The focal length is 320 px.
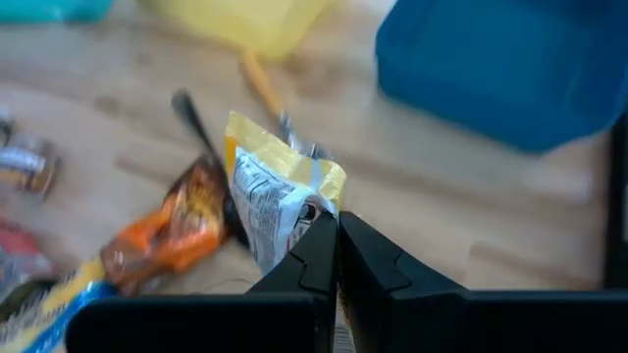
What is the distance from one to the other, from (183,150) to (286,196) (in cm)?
23.7

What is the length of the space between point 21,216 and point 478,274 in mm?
418

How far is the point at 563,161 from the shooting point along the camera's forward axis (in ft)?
0.926

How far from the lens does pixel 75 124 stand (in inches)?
13.41

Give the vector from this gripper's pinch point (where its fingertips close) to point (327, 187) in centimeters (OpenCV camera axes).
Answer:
(-0.5, -1.4, 0.6)

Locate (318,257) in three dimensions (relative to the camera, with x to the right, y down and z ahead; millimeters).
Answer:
(1, 19, 73)

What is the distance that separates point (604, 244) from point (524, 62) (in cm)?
18.6

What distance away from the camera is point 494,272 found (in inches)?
9.94

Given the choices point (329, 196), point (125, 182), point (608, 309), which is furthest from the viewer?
point (125, 182)

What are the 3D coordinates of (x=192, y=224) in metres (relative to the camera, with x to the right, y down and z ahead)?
(-0.102, 0.042, 0.273)

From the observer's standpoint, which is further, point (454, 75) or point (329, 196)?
point (454, 75)

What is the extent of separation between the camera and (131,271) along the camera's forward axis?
24.1 centimetres

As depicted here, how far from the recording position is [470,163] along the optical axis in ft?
0.947

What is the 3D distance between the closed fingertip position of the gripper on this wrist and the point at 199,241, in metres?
0.190

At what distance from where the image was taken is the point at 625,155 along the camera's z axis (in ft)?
0.873

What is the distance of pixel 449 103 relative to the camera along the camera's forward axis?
0.921 feet

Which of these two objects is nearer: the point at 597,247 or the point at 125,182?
the point at 597,247

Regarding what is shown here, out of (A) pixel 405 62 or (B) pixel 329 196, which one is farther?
(A) pixel 405 62

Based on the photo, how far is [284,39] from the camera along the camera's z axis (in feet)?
1.179

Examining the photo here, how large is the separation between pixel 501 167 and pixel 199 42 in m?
0.346

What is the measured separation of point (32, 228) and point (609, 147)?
21.11 inches

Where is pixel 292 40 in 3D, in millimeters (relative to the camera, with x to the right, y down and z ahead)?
(-22, -151, 358)

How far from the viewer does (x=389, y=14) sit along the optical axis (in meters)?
0.292

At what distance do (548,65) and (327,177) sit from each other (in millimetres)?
327

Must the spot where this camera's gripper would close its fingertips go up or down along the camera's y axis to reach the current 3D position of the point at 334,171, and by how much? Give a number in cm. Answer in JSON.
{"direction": "up", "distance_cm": 2.0}

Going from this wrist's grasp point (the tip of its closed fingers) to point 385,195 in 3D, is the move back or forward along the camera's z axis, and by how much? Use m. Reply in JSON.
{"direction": "forward", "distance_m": 0.174}

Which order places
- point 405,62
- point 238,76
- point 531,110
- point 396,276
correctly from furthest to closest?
point 238,76
point 405,62
point 531,110
point 396,276
